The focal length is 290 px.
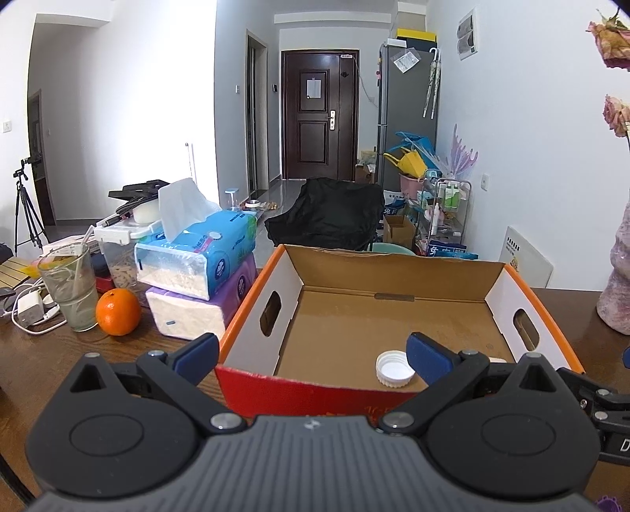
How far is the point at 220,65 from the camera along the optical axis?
6.939ft

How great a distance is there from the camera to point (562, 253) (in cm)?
77.7

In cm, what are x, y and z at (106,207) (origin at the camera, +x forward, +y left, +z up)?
(272.0, 236.7, 62.6)

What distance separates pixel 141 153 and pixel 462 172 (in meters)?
2.830

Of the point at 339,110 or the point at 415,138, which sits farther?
the point at 339,110

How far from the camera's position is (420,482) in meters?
0.039

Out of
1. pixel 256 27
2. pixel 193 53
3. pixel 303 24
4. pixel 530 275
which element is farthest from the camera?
pixel 303 24

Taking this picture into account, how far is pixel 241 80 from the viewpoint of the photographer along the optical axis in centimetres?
264.1

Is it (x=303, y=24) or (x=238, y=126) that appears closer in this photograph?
(x=238, y=126)

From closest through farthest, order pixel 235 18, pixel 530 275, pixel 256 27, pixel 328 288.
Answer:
1. pixel 328 288
2. pixel 530 275
3. pixel 235 18
4. pixel 256 27

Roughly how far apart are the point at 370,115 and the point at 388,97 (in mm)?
1693

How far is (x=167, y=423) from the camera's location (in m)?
0.053

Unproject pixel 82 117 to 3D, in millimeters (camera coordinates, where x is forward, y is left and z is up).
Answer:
(2244, 2611, 1637)

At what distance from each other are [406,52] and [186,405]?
2981mm

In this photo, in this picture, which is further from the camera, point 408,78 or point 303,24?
point 303,24

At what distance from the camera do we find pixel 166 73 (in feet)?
6.587

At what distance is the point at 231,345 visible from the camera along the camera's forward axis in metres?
0.228

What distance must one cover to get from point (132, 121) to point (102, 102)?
54.6 cm

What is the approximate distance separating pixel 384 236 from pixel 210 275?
2.064 metres

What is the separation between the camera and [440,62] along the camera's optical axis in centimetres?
208.4

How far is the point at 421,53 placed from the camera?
209.2cm

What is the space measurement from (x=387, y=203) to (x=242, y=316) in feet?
8.337

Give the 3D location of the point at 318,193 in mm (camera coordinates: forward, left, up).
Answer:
(1601, -27, 379)
